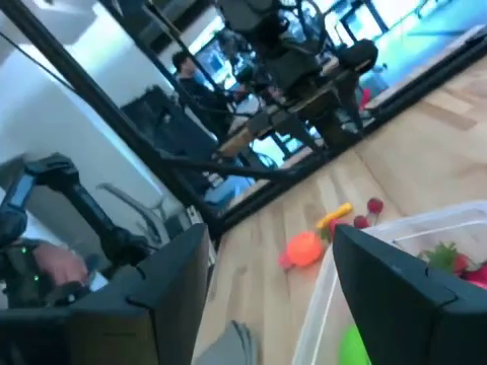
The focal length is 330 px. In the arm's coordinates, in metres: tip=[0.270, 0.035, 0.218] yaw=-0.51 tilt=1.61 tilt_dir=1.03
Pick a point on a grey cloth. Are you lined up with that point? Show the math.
Grey cloth: at (232, 350)
Going straight down, the gripper lands: below the image
Gap right in the image ≈ -0.198 m
Gap up in the image ≈ 0.234 m
Image right, in the arm's axes = (cos(yaw), sin(yaw)) = (cos(-0.51), sin(-0.51)) = (0.873, -0.488)
Image up, in the arm's axes = (-sin(yaw), cos(yaw)) = (0.488, 0.873)
Move = gap right × image right + gap up × image up = -0.198 × (0.873, -0.488) + 0.234 × (0.488, 0.873) = (-0.059, 0.301) m
Target = tip + move = (0.270, 0.035) + (-0.059, 0.301) = (0.211, 0.336) m
Distance to move = √((-0.059)² + 0.301²) = 0.307 m
Lined up (within 0.02 m)? 0.307 ≥ 0.02, so no
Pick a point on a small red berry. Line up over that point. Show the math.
Small red berry: at (374, 204)
Going straight down, the gripper lands: below the image
Gap right in the image ≈ 0.054 m
Gap up in the image ≈ 0.345 m
Image right, in the arm's axes = (cos(yaw), sin(yaw)) = (cos(-0.51), sin(-0.51)) = (0.873, -0.488)
Image up, in the arm's axes = (-sin(yaw), cos(yaw)) = (0.488, 0.873)
Move = gap right × image right + gap up × image up = 0.054 × (0.873, -0.488) + 0.345 × (0.488, 0.873) = (0.216, 0.275) m
Target = tip + move = (0.270, 0.035) + (0.216, 0.275) = (0.486, 0.310) m
Distance to move = √(0.216² + 0.275²) = 0.350 m
Lined up already (within 0.02 m)? 0.350 ≥ 0.02, so no
